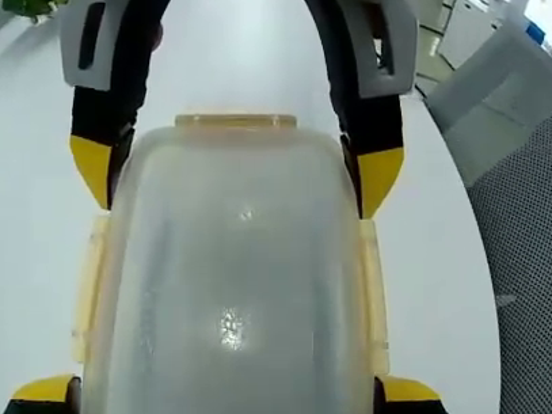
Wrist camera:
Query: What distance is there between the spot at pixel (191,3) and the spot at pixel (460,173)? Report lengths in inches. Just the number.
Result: 20.4
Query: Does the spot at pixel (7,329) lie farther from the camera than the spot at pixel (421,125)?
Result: No.
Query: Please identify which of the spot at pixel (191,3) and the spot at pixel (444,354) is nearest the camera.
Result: spot at pixel (444,354)
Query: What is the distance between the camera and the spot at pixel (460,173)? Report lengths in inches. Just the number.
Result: 11.3
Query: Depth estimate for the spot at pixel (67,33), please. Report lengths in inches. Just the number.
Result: 2.9
